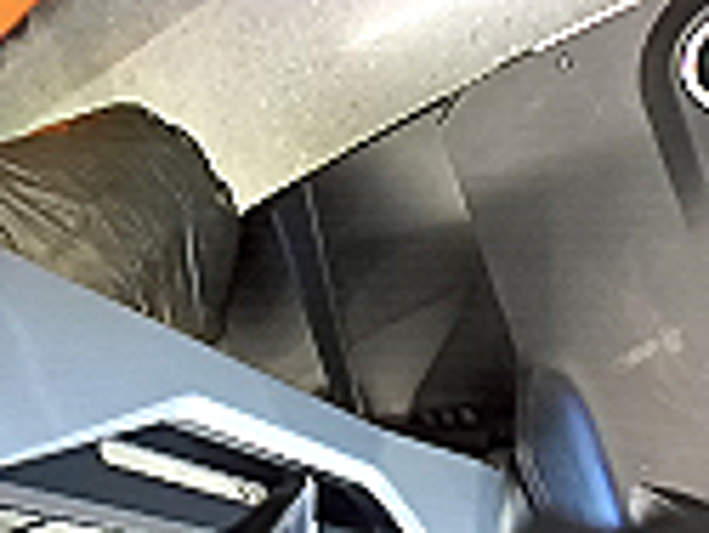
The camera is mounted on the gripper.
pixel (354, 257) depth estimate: 48.2 cm.
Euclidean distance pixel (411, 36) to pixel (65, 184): 42.9 cm.
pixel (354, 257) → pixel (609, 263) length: 24.1 cm.
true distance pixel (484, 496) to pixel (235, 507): 14.9 cm.
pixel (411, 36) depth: 62.0 cm.
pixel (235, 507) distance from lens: 25.1 cm.
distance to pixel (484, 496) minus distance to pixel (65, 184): -6.4 cm.
